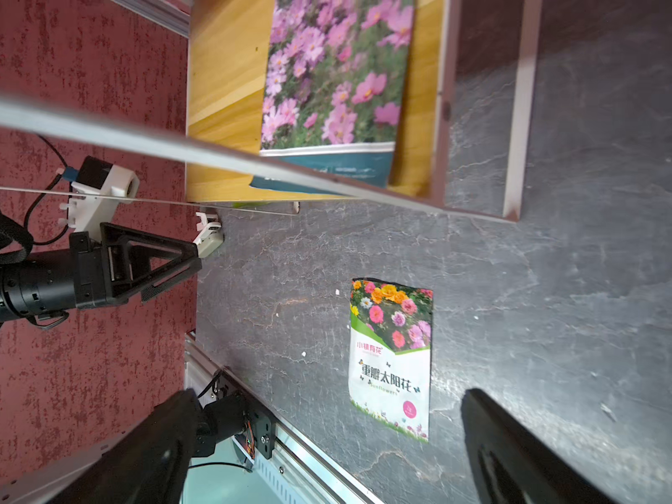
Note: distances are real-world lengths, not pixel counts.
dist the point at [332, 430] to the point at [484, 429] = 36.2 centimetres.
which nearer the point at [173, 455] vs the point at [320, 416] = The point at [173, 455].
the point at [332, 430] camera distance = 39.3 centimetres.
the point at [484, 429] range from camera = 8.3 centimetres.
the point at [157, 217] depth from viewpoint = 67.1 centimetres.
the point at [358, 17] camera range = 14.2 centimetres.
